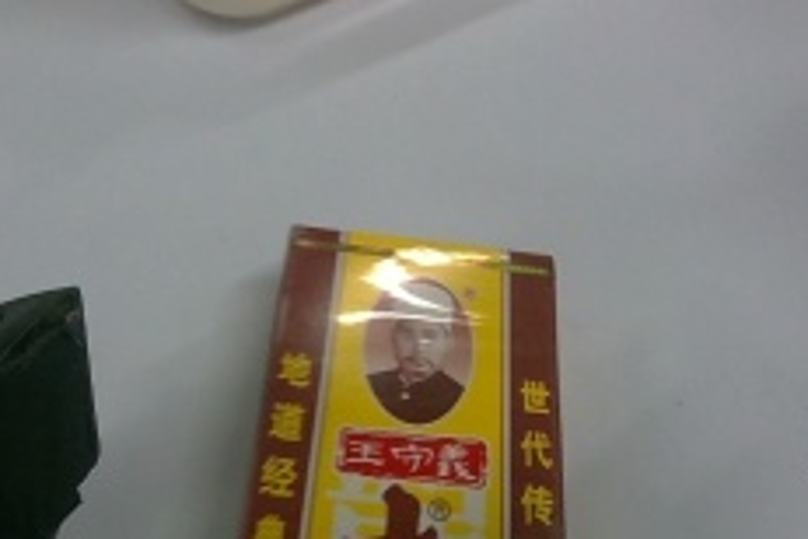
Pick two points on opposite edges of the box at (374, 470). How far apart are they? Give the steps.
Actual span ≈ 5.7 cm
Endpoints: (257, 470), (561, 470)
Span in the image = 561 - 257 = 304 px
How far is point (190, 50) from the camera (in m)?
0.226
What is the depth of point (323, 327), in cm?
15.5
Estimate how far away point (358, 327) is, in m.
0.156
